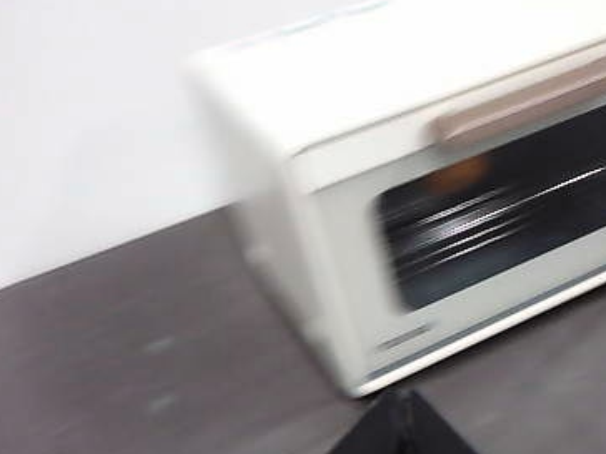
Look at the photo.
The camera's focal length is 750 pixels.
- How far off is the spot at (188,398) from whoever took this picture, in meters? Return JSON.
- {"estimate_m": 0.556}
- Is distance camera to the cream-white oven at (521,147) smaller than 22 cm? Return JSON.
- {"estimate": false}
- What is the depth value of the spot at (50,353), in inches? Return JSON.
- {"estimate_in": 25.7}
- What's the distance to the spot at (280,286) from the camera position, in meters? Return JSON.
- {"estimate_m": 0.579}
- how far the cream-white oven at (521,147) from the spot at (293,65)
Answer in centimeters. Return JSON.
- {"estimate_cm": 15.1}
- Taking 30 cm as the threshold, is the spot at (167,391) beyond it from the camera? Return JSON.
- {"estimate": true}
